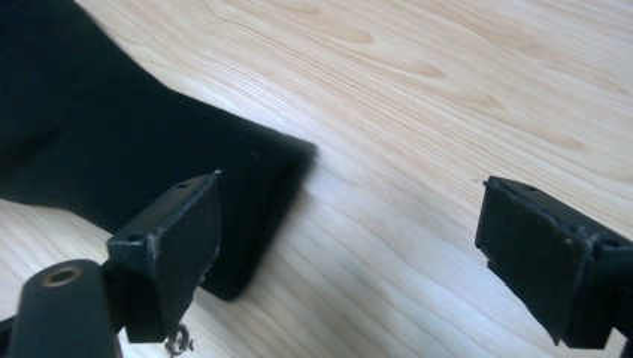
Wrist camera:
Query: If I'm looking through this camera, how far away is the spot at (x=54, y=123) (metres)? A rough figure will do. Leave out the unit.
Result: 0.16
Query: 0.1 metres — is the spot at (x=218, y=76) closer than that to the camera? (yes/no)
Result: No.
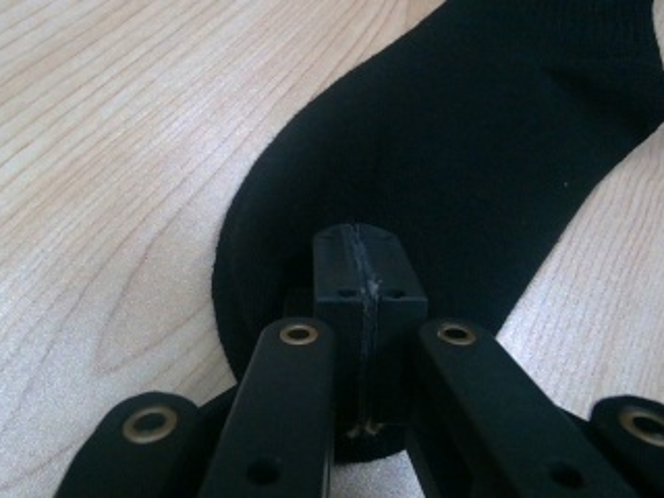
Query: If I'm looking through this camera, how far away is the spot at (x=111, y=295) (metres)? A rough figure will do. Leave out the unit.
Result: 0.10
Query: 0.27 metres — is the spot at (x=550, y=393) closer than that to the camera? (yes/no)
Result: Yes.
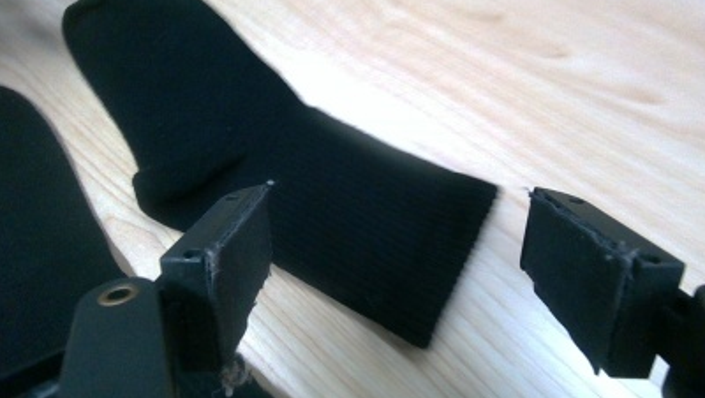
Query: If I'm looking through this camera, how far away is the spot at (x=103, y=71) (metres)? A rough figure will do. Leave out the unit.
Result: 0.21
Query: 0.03 metres — is the spot at (x=577, y=231) closer than that to the camera? (yes/no)
Result: No.
